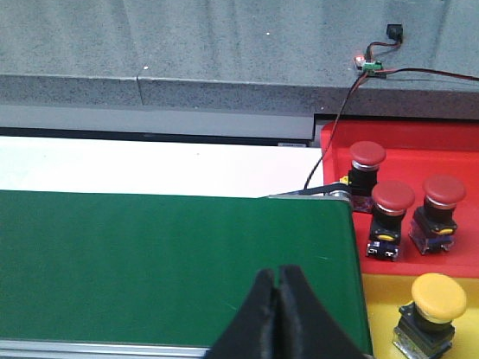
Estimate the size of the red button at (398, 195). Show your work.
Physical span ≈ 3.7 cm
Endpoints: (372, 195), (414, 195)
Span in the image = 414 - 372 = 42 px
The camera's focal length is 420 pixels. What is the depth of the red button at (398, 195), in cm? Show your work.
Distance = focal length * physical span / span in the image = 420 * 3.7 / 42 = 37.0 cm
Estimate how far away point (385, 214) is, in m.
0.389
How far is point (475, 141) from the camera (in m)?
0.556
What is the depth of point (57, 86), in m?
0.529
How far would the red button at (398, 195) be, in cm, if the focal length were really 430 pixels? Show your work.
Distance = focal length * physical span / span in the image = 430 * 3.7 / 42 = 37.9 cm
